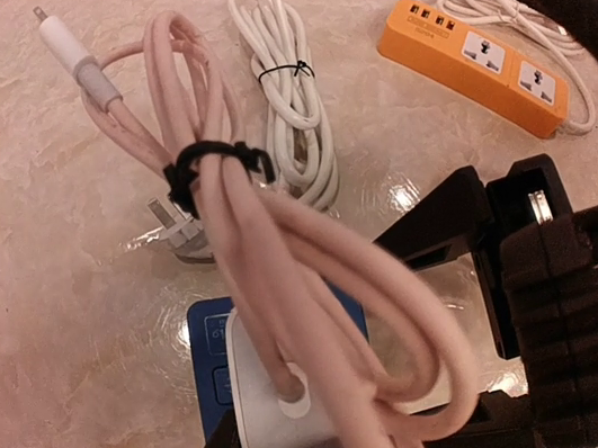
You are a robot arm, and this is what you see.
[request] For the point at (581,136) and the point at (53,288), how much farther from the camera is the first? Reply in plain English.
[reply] Depth difference is 0.072 m.
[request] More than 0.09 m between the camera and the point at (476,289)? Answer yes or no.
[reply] yes
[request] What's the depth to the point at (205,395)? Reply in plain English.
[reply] It's roughly 0.118 m from the lens.
